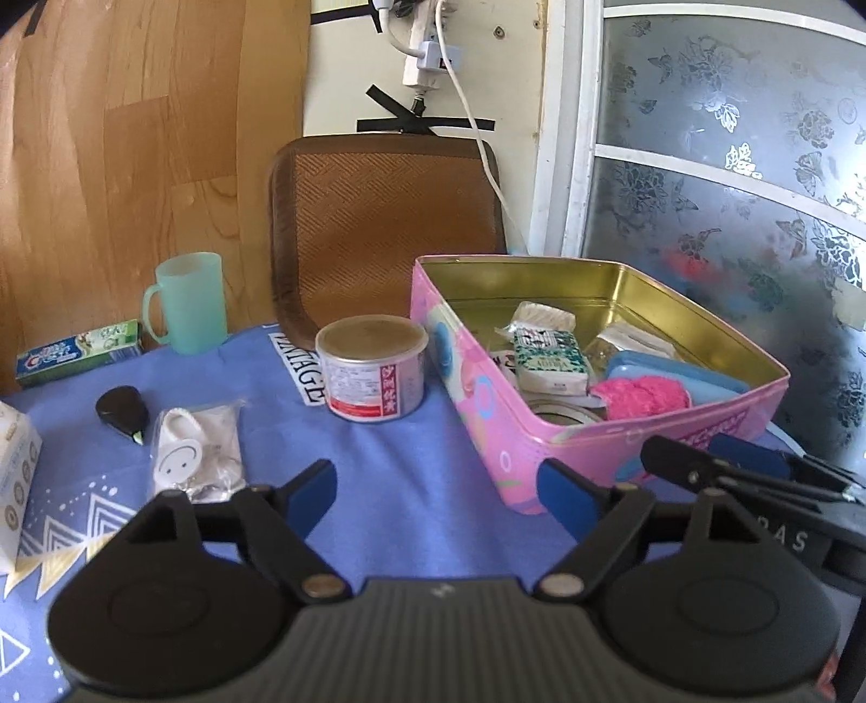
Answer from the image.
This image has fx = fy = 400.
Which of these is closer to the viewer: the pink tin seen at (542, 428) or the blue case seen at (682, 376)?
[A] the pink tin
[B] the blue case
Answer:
A
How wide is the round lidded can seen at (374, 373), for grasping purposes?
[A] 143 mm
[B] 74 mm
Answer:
B
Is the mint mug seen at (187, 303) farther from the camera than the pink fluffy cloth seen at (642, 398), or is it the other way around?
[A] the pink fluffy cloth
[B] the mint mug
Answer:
B
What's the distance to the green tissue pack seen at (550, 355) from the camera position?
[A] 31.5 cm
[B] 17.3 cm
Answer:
A
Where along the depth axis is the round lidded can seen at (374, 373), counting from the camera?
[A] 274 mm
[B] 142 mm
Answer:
A
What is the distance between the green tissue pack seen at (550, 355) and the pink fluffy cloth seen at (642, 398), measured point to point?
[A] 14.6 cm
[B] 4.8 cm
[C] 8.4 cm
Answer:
C
